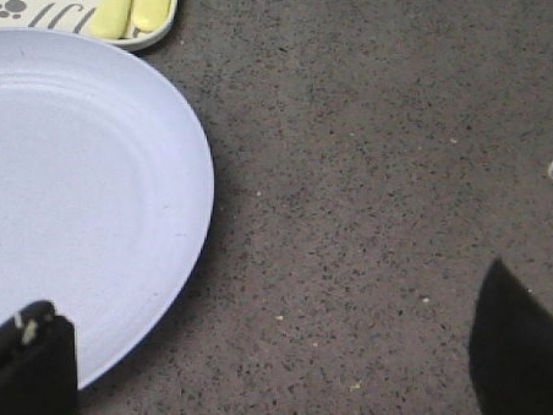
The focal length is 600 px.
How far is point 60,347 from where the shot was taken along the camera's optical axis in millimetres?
109

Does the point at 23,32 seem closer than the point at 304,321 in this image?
No

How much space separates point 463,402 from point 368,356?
0.044 m

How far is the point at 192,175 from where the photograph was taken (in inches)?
11.88

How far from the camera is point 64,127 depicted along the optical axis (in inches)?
13.24

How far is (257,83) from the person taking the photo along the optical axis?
37.2cm

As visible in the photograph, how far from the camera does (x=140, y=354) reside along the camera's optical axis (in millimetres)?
276

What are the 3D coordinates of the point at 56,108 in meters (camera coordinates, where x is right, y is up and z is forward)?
(-0.126, 0.057, 0.341)

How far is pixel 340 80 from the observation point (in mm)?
379

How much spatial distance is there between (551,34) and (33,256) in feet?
1.180

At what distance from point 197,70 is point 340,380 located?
0.677 feet

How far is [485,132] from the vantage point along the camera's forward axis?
0.364m

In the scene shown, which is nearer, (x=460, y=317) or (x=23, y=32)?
(x=460, y=317)

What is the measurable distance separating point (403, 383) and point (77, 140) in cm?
21.1

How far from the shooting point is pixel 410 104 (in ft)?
1.220

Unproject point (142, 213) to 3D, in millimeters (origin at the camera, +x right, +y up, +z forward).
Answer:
(-69, -3, 309)

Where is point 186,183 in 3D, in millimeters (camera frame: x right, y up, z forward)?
(-46, 12, 304)

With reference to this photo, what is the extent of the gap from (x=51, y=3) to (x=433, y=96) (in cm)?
25.8

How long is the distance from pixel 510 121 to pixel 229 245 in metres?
0.191

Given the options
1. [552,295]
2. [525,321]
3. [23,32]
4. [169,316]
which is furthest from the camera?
[23,32]

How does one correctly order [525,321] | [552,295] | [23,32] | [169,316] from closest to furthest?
[525,321] < [169,316] < [552,295] < [23,32]

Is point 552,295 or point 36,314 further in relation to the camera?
point 552,295

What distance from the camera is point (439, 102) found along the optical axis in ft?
1.230
